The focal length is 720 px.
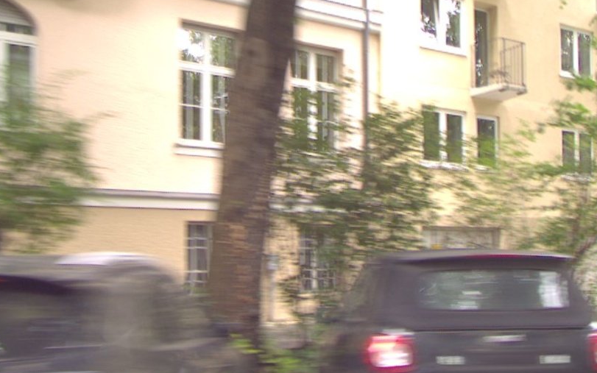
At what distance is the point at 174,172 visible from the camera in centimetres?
1387

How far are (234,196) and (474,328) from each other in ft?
12.9

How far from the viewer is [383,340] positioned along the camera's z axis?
14.1 feet

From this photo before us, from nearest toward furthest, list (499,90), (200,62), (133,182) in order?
(133,182) → (200,62) → (499,90)

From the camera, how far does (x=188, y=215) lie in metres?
14.1

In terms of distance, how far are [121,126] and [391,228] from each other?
611 cm

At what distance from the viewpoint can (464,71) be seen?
18910mm

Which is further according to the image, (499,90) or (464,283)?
(499,90)

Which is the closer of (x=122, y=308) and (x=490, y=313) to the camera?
(x=122, y=308)

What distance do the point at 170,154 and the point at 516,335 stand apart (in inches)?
412

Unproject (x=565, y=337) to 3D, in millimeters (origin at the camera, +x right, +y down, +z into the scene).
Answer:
(1490, 819, 4189)

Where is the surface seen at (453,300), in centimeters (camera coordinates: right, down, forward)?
(94, 68, 453)

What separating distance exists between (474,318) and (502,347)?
255 mm

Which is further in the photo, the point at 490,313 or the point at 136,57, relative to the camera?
the point at 136,57

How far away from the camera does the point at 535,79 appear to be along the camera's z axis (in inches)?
814

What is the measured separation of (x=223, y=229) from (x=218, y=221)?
0.09 m

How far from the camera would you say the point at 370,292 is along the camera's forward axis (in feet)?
14.7

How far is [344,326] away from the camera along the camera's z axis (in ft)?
15.1

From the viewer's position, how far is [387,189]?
31.0 feet

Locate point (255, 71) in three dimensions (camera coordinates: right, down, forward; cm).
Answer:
(-46, -116, 769)

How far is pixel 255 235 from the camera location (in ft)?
25.2

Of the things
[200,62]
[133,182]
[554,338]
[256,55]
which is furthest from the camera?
[200,62]

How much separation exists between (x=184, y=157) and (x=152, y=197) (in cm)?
110
